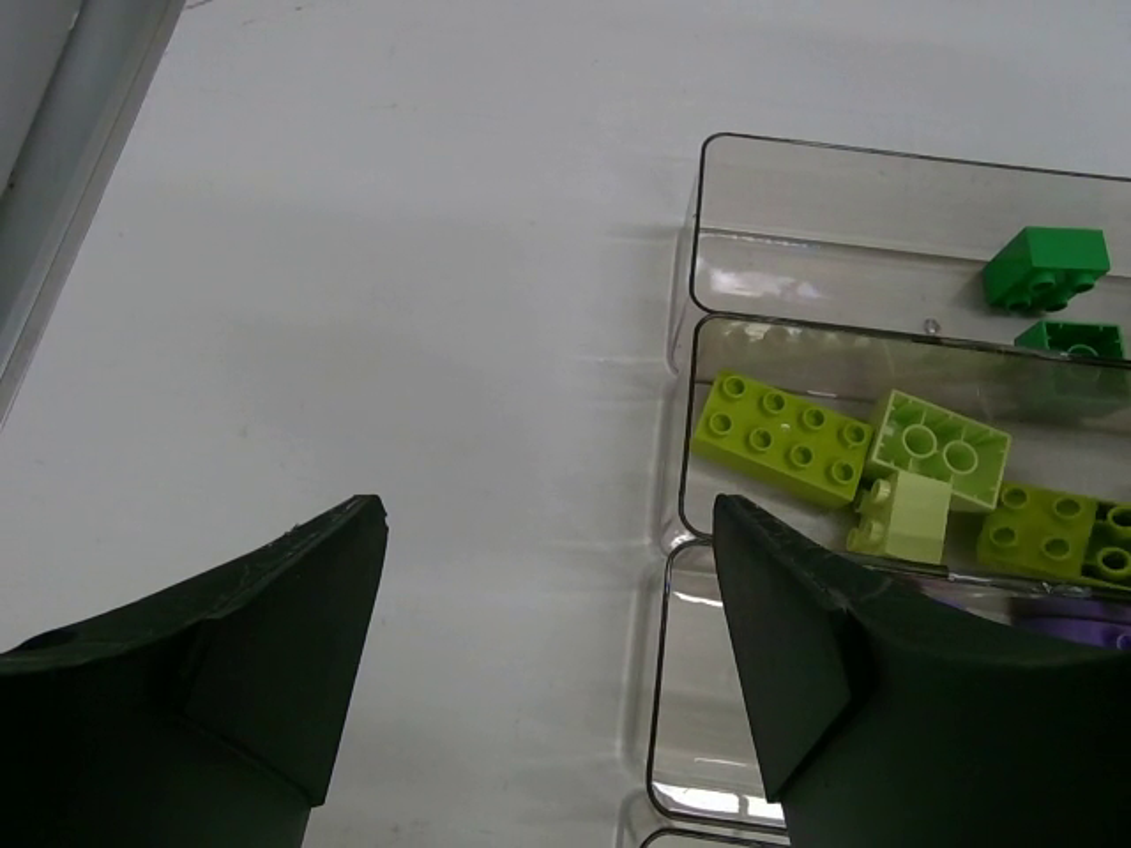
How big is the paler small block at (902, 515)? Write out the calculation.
Physical size ≈ 3.1 cm
Edges: (857, 508), (946, 522)
Size in pixels = √((946 − 857)² + (522 − 508)²) = 90 px
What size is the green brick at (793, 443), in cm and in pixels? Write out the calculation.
Physical size ≈ 6.1 cm
Edges: (703, 408), (861, 471)
Size in pixels = √((861 − 703)² + (471 − 408)²) = 170 px
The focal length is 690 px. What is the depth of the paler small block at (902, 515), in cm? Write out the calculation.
Distance from the camera = focal length × physical size / size in pixels = 690 × 3.1 / 90 = 23.8 cm
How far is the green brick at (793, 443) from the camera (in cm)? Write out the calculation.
Distance from the camera = focal length × physical size / size in pixels = 690 × 6.1 / 170 = 24.8 cm
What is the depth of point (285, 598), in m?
0.101
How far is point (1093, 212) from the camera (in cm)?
27.1
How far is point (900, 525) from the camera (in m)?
0.237
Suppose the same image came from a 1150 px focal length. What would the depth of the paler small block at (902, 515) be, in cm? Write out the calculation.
Distance from the camera = focal length × physical size / size in pixels = 1150 × 3.1 / 90 = 39.6 cm
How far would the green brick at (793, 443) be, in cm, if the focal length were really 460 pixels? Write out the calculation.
Distance from the camera = focal length × physical size / size in pixels = 460 × 6.1 / 170 = 16.5 cm
